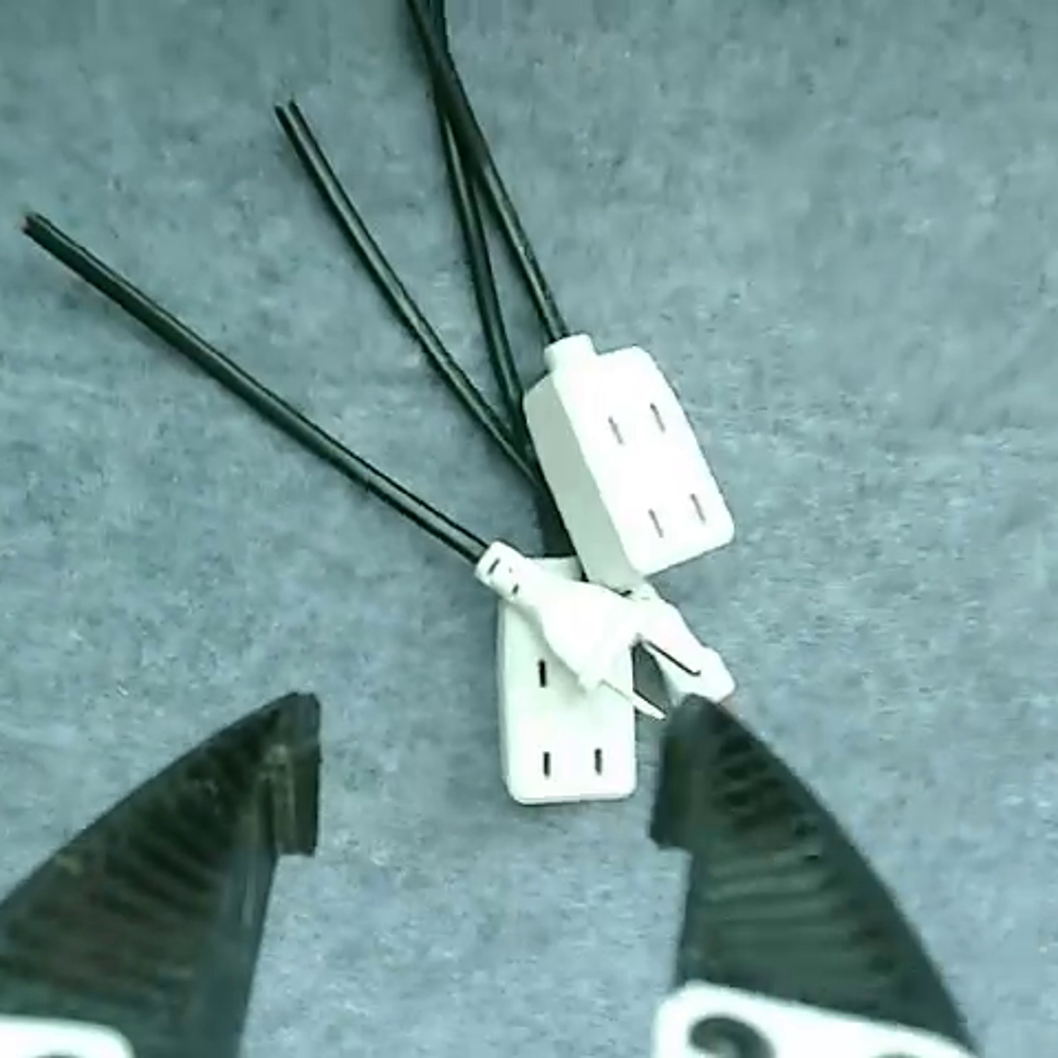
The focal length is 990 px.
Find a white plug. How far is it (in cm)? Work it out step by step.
Position in the image: (624, 468)
Opposite edges: (567, 337), (668, 567)
Apparent size = √((668 − 567)² + (567 − 337)²) = 251 px
Real size ≈ 5.6 cm
Depth = focal length × real size ÷ apparent size = 990 × 5.6 ÷ 251 = 22.1 cm
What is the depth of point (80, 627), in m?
0.247
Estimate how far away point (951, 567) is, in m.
0.250
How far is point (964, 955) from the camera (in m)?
0.264
